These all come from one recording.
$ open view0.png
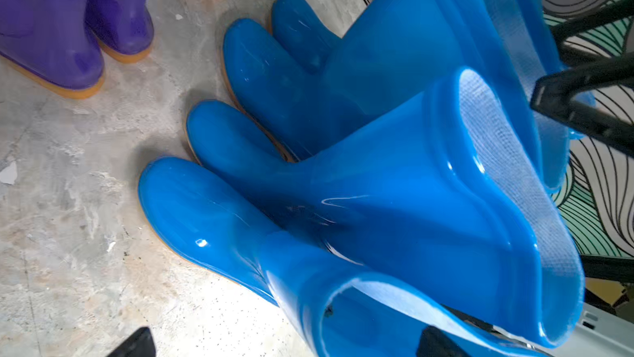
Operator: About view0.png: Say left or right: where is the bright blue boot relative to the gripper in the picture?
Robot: right
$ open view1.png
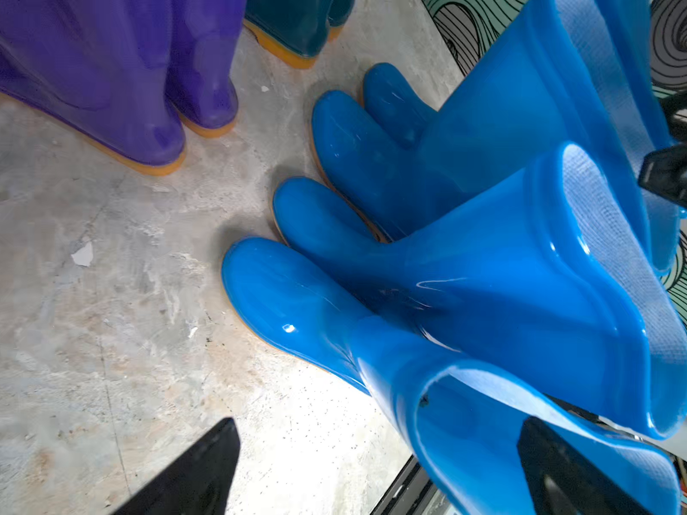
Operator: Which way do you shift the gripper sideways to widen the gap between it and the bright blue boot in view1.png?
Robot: left
